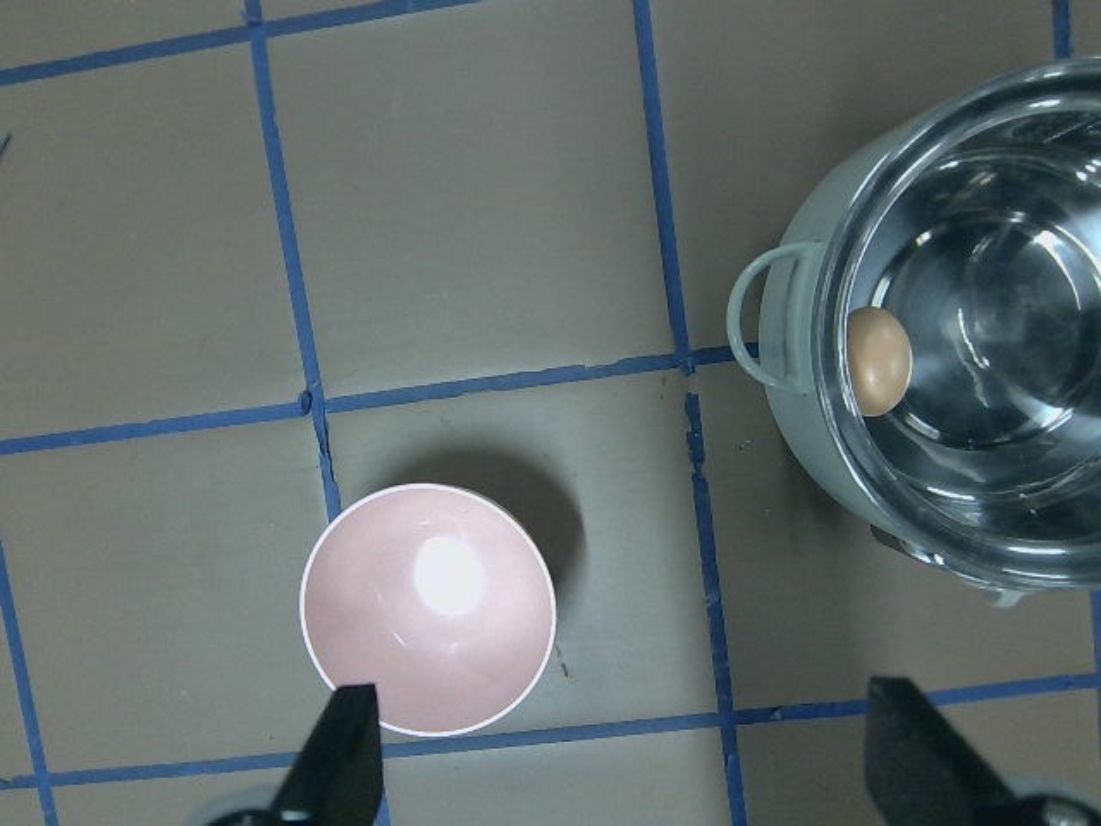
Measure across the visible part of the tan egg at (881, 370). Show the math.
Actual span ≈ 5.6 cm
Edge pixels: (871, 306), (888, 409)
Span in pixels = sqrt((888 - 871)^2 + (409 - 306)^2) = 104 px
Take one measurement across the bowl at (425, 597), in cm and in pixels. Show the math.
Actual span ≈ 14.8 cm
Edge pixels: (326, 531), (534, 684)
Span in pixels = sqrt((534 - 326)^2 + (684 - 531)^2) = 258 px
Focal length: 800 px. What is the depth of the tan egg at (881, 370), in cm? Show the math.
Depth = focal length * actual span / span in pixels = 800 * 5.6 / 104 = 43.1 cm
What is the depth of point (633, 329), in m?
0.505
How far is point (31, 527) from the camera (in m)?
0.545
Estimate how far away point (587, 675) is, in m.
0.530
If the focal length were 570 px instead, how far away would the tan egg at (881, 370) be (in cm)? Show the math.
Depth = focal length * actual span / span in pixels = 570 * 5.6 / 104 = 30.7 cm
